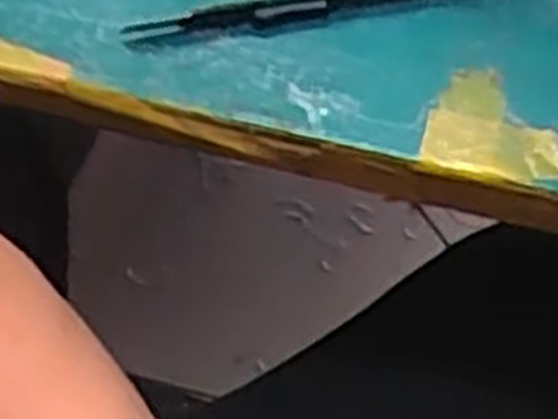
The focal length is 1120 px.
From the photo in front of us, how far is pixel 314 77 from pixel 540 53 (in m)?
0.085

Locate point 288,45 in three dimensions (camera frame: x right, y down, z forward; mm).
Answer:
(4, -62, 421)

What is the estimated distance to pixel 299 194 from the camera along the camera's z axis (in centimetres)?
122.8

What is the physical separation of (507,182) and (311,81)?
0.271 feet

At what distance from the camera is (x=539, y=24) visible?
41.6cm

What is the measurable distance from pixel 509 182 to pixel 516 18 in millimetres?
75

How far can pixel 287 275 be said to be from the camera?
1.290 metres

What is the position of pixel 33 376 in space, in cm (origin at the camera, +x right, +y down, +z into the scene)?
(-6.0, 4.1, 28.2)

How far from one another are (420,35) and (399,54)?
13 mm

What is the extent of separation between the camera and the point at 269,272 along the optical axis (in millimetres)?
1304

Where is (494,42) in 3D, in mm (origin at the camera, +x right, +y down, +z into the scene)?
(81, -63, 414)

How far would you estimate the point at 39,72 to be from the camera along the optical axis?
1.408 feet

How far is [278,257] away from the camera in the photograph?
128.8cm

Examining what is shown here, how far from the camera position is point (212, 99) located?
41.6 cm

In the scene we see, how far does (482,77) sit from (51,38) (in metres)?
0.166

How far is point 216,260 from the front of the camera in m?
1.333

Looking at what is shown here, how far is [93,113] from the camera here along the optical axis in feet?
1.415

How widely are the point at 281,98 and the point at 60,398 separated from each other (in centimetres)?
16.5
